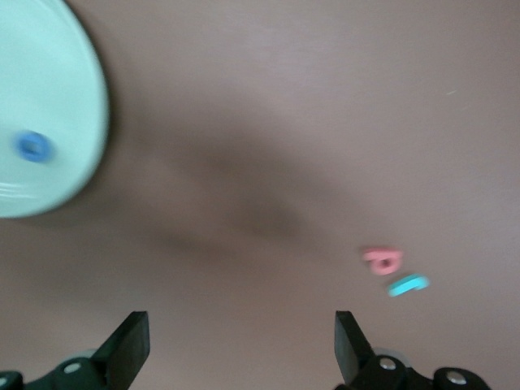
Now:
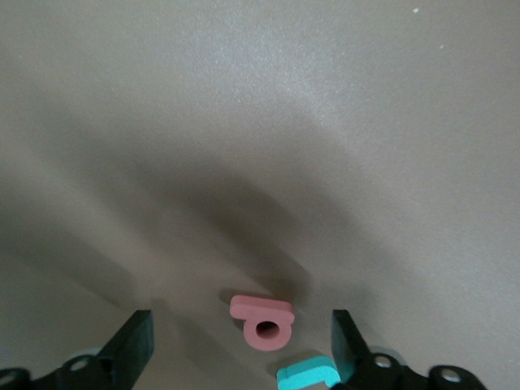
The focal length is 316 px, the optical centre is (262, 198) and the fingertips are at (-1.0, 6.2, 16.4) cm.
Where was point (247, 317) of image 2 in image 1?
[375, 258]
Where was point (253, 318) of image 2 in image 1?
[378, 258]
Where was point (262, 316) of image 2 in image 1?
[383, 256]
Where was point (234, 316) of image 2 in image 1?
[365, 259]
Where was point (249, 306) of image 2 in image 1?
[375, 252]
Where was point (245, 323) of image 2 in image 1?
[372, 262]
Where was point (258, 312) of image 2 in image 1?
[381, 254]
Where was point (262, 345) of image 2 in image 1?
[383, 272]
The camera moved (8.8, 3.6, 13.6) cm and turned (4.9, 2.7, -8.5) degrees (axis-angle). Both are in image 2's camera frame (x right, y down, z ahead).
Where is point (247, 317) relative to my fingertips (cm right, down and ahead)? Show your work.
In image 1: (375, 258)
Lens distortion: small
With the camera's turn undone = (375, 258) rotated by (-4.9, -2.7, 8.5) degrees = (349, 301)
Disparity in x = 349 − 247 = 102 px
Pixels from centre = 349 − 262 = 87 px
Depth = (focal length × move right − pixels from centre × move ahead) ÷ disparity = (316 × 8.8 − 87 × 13.6) ÷ 102 = (2780.8 − 1183.2) ÷ 102 = 1597.6 ÷ 102 = 15.7 cm
Right of the camera = (x − centre x) × depth ÷ focal length = (247 − 262) × 15.7 ÷ 316 = -0.7 cm
Down from the camera = (y − centre y) × depth ÷ focal length = (317 − 198) × 15.7 ÷ 316 = 5.9 cm
Offset = (right, down, depth) − fingertips = (-0.7, 5.9, 15.7) − (-1.0, 6.2, 16.4) = (0.3, -0.3, -0.7) cm
Would the fingertips close on that exact spot? yes
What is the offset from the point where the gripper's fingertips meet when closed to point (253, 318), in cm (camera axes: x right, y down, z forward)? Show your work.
In image 1: (378, 258)
Lens distortion: small
With the camera's turn undone = (378, 258) rotated by (-4.9, -2.7, 8.5) degrees = (352, 301)
Disparity in x = 352 − 253 = 99 px
Pixels from centre = 352 − 262 = 90 px
Depth = (focal length × move right − pixels from centre × move ahead) ÷ disparity = (316 × 8.8 − 90 × 13.6) ÷ 99 = (2780.8 − 1224) ÷ 99 = 1556.8 ÷ 99 = 15.7 cm
Right of the camera = (x − centre x) × depth ÷ focal length = (253 − 262) × 15.7 ÷ 316 = -0.4 cm
Down from the camera = (y − centre y) × depth ÷ focal length = (318 − 198) × 15.7 ÷ 316 = 6.0 cm
Offset = (right, down, depth) − fingertips = (-0.4, 6.0, 15.7) − (-1.0, 6.2, 16.4) = (0.6, -0.2, -0.7) cm
Would the fingertips close on that exact spot? yes
